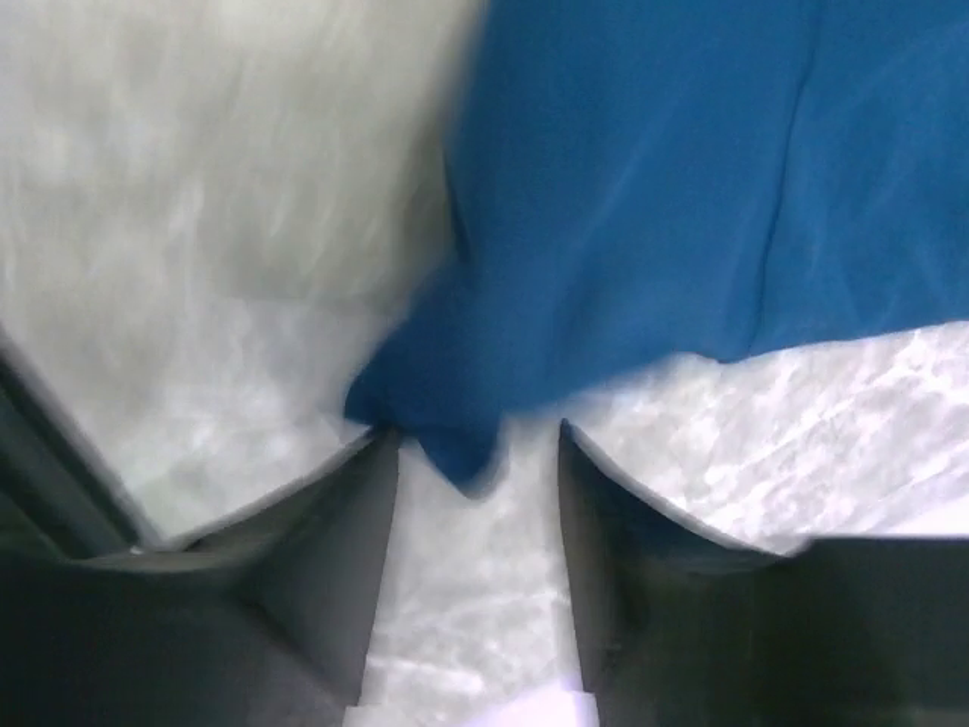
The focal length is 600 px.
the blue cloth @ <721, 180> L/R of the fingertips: right
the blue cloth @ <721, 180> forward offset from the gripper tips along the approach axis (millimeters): 72
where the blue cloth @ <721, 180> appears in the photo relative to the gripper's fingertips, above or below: above
